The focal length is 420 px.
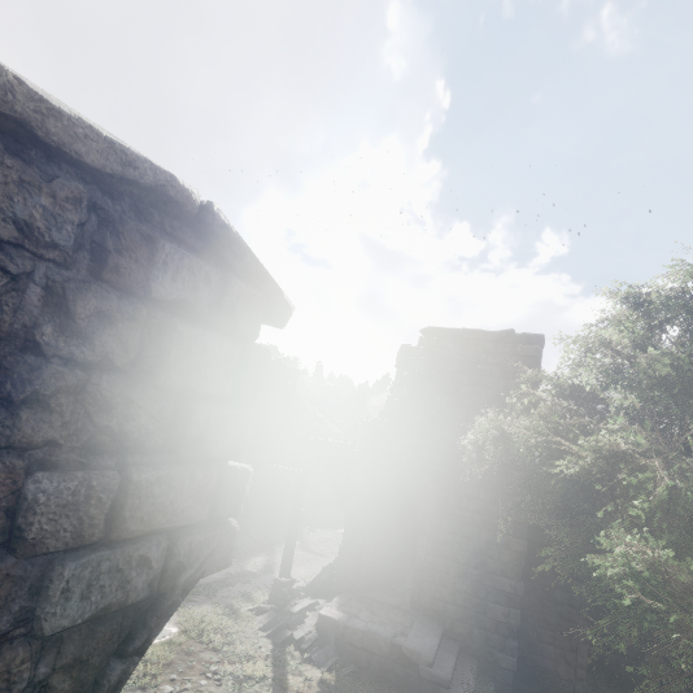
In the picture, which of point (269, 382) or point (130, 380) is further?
point (269, 382)

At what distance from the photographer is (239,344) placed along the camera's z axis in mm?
2958

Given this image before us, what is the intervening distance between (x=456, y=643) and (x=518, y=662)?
240cm

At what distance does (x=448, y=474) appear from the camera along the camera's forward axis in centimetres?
1439

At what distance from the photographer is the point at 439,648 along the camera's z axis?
12.4 m

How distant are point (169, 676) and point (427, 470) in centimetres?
918

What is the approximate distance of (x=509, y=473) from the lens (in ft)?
45.0

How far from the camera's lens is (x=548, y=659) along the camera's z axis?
1324 centimetres

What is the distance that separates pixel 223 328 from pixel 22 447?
128 cm

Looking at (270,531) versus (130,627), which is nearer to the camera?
(130,627)

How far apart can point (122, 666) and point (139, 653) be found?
0.17 m

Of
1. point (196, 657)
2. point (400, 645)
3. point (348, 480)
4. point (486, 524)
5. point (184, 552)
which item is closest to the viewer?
point (184, 552)

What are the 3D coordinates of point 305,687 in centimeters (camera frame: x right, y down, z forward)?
(-101, 823, 1010)

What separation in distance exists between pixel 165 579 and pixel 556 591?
15.0 m

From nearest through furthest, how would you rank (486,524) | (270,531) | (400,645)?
(400,645), (486,524), (270,531)

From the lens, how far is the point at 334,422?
144ft

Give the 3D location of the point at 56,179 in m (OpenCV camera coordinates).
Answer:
(-1.31, -0.75, 1.84)

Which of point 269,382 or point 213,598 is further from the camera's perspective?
point 269,382

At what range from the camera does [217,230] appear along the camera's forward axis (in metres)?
2.65

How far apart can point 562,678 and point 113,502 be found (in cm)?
1634

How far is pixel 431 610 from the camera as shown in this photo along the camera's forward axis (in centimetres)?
1364

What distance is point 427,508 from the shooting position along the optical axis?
1438cm

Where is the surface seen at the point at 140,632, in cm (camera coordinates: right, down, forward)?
(-117, 162, 235)
